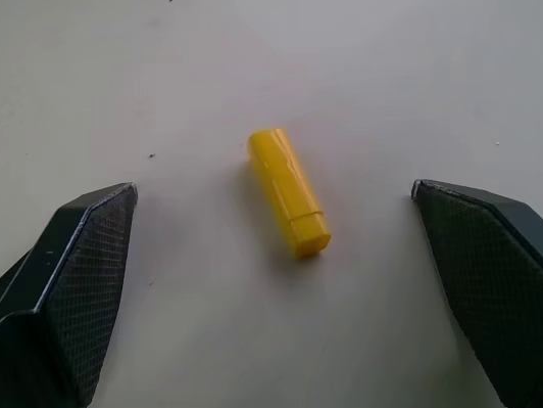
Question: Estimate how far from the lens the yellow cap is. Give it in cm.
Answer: About 9.4cm.

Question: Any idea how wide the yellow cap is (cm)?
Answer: About 1.0cm.

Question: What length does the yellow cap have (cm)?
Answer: About 3.4cm.

